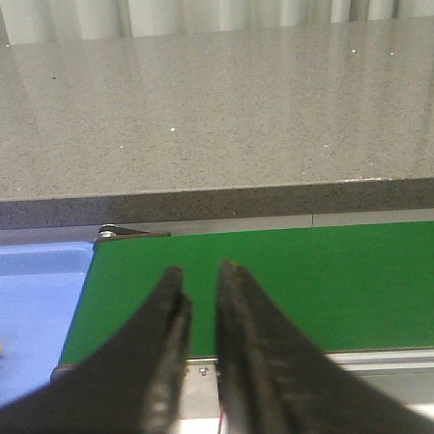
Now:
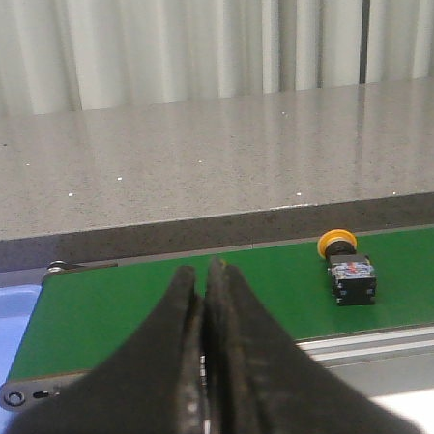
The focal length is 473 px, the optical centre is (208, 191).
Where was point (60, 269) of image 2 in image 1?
[112, 233]
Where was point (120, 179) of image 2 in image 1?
[173, 130]
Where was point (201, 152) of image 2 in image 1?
[260, 99]
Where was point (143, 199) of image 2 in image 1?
[198, 158]
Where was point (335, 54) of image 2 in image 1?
out of view
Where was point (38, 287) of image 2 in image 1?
[91, 248]
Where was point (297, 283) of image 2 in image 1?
[364, 276]
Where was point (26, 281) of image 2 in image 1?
[81, 237]
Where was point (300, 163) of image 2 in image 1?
[372, 122]
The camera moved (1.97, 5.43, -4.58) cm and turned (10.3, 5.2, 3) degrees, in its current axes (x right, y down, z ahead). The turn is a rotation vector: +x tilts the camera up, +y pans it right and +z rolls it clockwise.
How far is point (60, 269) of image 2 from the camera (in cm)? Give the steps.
Same point in image 1: (112, 233)
Lens distortion: small
With the camera's turn undone = (112, 233) rotated by (-10.3, -5.2, -3) degrees = (67, 330)
Disparity in y = 330 - 269 = 61 px
Pixels from centre = 330 - 191 = 139 px
Depth = (focal length · move down - pixels from centre · move ahead) / disparity = (473 · 5.43 - 139 · (-4.58)) / 61 = (2568.39 - (-636.62)) / 61 = 3205.01 / 61 = 52.5 cm
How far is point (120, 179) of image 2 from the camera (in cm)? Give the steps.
Same point in image 1: (173, 130)
Lens distortion: small
With the camera's turn undone = (173, 130) rotated by (-10.3, -5.2, -3) degrees = (129, 218)
Disparity in y = 218 - 179 = 39 px
Pixels from centre = 218 - 191 = 27 px
Depth = (focal length · move down - pixels from centre · move ahead) / disparity = (473 · 5.43 - 27 · (-4.58)) / 39 = (2568.39 - (-123.66)) / 39 = 2692.05 / 39 = 69.0 cm
